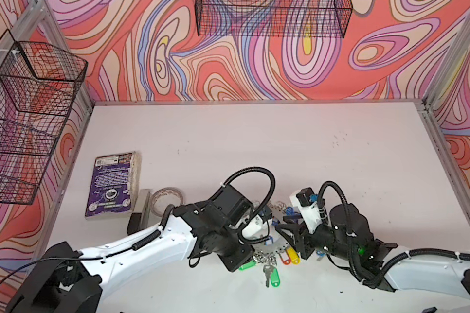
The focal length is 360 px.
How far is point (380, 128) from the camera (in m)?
1.189
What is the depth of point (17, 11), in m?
0.896
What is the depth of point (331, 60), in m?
1.171
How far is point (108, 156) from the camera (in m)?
1.057
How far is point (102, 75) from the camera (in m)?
1.182
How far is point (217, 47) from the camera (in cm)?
111.8
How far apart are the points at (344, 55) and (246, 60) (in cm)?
31.9
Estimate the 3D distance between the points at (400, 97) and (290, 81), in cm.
41.8
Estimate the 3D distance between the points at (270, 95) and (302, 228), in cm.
60.9
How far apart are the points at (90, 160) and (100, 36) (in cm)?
37.5
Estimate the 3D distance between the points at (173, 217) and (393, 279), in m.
0.396
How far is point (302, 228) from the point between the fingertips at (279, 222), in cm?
9.8
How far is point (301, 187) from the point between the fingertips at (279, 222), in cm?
12.8
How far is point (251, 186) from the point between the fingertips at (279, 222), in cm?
18.2
